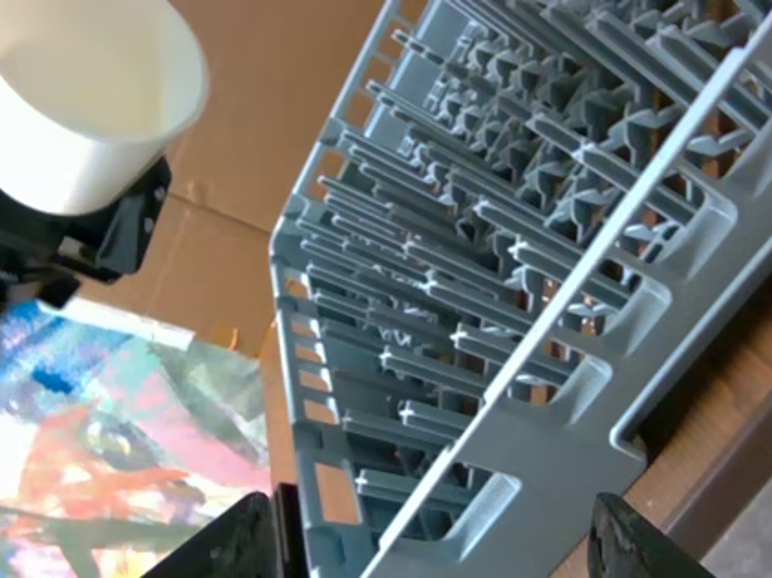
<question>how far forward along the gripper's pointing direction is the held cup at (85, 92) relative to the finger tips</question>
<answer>15.3 centimetres</answer>
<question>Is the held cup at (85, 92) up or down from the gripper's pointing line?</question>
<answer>up</answer>
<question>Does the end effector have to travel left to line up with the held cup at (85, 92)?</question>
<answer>yes</answer>
